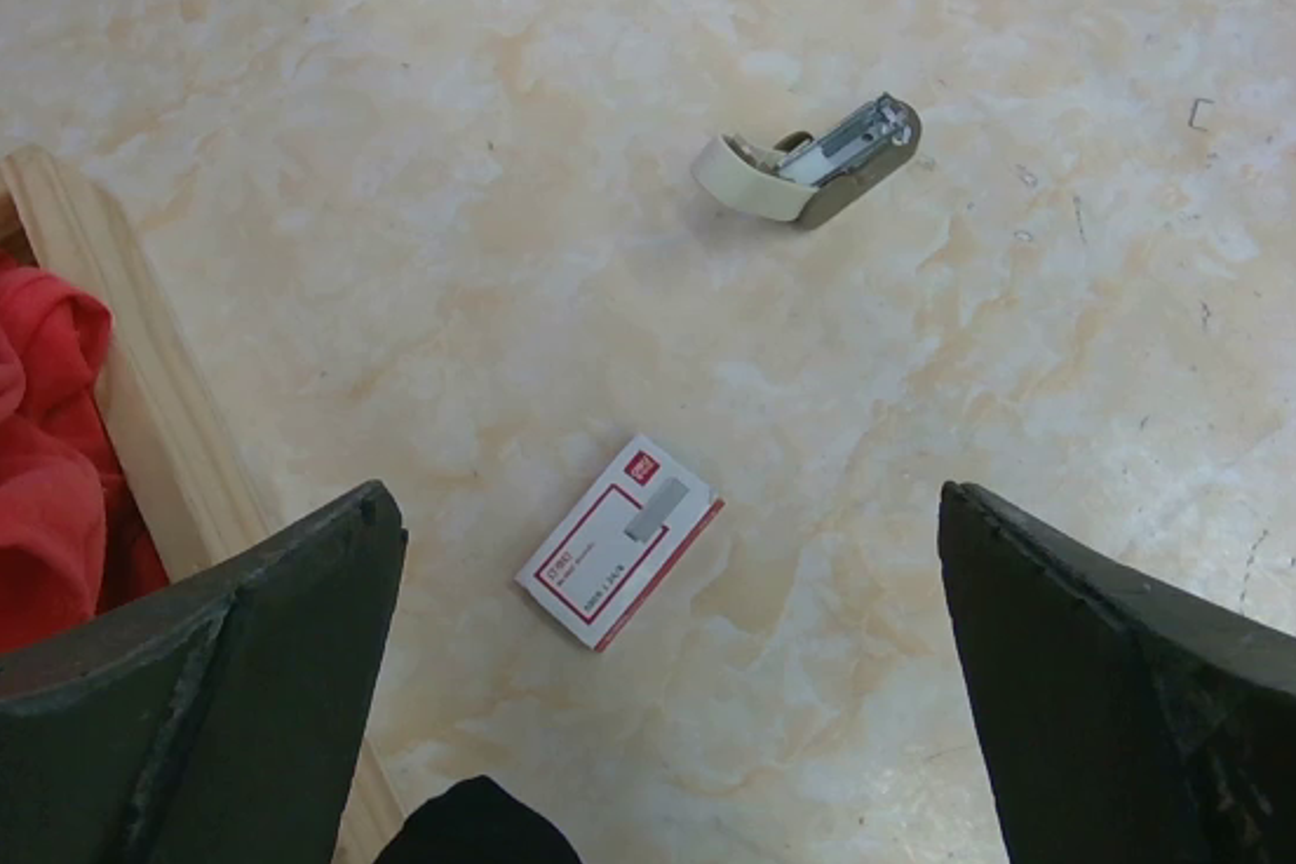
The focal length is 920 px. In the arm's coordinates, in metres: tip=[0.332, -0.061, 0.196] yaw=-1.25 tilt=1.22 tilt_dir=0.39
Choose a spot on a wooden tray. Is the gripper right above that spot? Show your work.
Wooden tray: pixel (29, 203)
Going straight down, the gripper lands at: (765, 620)
Offset right in the picture: about -0.267 m
Offset up in the picture: about 0.149 m
Picture right, in the arm's axes = (cos(yaw), sin(yaw)) = (cos(-1.25), sin(-1.25)) = (0.315, -0.949)
Picture up, in the arm's axes = (-sin(yaw), cos(yaw)) = (0.949, 0.315)
Move = offset right * picture right + offset up * picture up = -0.267 * (0.315, -0.949) + 0.149 * (0.949, 0.315) = (0.057, 0.300) m
New position = tip + move = (0.332, -0.061) + (0.057, 0.300) = (0.389, 0.239) m
Distance to move = sqrt(0.057^2 + 0.300^2) = 0.305 m
Lined up (within 0.02 m)? 0.305 >= 0.02, so no
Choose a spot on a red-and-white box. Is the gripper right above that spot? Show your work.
Red-and-white box: pixel (635, 524)
Going straight down, the gripper lands at: (765, 620)
Offset right in the picture: about -0.043 m
Offset up in the picture: about 0.031 m
Picture right, in the arm's axes = (cos(yaw), sin(yaw)) = (cos(-1.25), sin(-1.25)) = (0.315, -0.949)
Picture up, in the arm's axes = (-sin(yaw), cos(yaw)) = (0.949, 0.315)
Move = offset right * picture right + offset up * picture up = -0.043 * (0.315, -0.949) + 0.031 * (0.949, 0.315) = (0.016, 0.051) m
New position = tip + move = (0.332, -0.061) + (0.016, 0.051) = (0.348, -0.010) m
Distance to move = sqrt(0.016^2 + 0.051^2) = 0.053 m
Lined up (within 0.02 m)? 0.053 >= 0.02, so no
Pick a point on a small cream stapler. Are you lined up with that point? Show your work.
Small cream stapler: pixel (801, 179)
Going straight down, the gripper lands at: (765, 620)
Offset right in the picture: about 0.020 m
Offset up in the picture: about 0.156 m
Picture right, in the arm's axes = (cos(yaw), sin(yaw)) = (cos(-1.25), sin(-1.25)) = (0.315, -0.949)
Picture up, in the arm's axes = (-sin(yaw), cos(yaw)) = (0.949, 0.315)
Move = offset right * picture right + offset up * picture up = 0.020 * (0.315, -0.949) + 0.156 * (0.949, 0.315) = (0.154, 0.030) m
New position = tip + move = (0.332, -0.061) + (0.154, 0.030) = (0.486, -0.031) m
Distance to move = sqrt(0.154^2 + 0.030^2) = 0.157 m
Lined up (within 0.02 m)? 0.157 >= 0.02, so no
